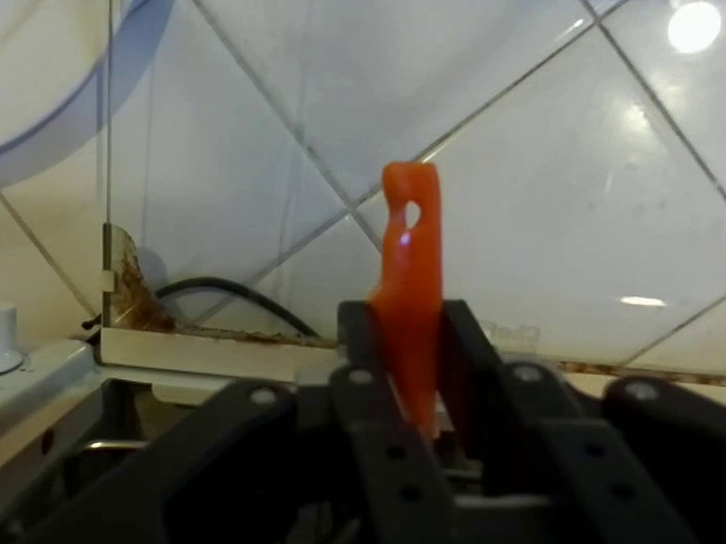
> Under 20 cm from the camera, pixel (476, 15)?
No
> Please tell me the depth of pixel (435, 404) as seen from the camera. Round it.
17 cm
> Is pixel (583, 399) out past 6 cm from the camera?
Yes
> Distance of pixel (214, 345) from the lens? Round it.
26 cm
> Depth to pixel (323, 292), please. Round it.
28 cm
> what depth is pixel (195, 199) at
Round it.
27 cm
